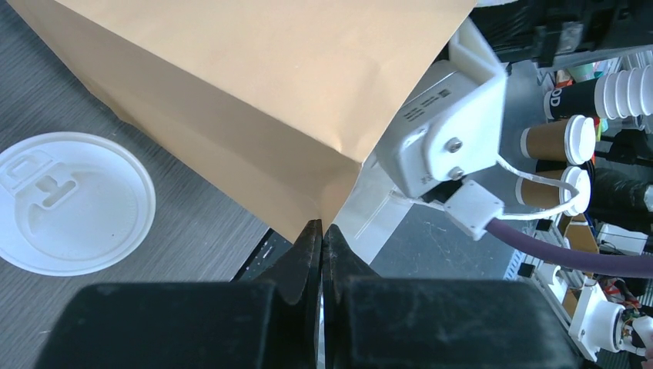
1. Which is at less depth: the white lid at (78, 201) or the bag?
Looks like the bag.
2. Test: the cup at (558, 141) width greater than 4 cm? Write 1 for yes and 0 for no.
1
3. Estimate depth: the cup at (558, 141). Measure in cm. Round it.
Close to 60 cm.
